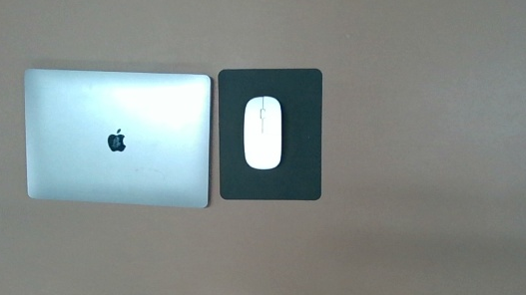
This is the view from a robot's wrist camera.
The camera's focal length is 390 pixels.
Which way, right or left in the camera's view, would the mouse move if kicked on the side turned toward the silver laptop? Right.
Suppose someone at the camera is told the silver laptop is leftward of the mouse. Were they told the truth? Yes.
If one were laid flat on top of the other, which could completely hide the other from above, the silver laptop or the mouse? The silver laptop.
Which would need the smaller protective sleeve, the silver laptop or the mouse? The mouse.
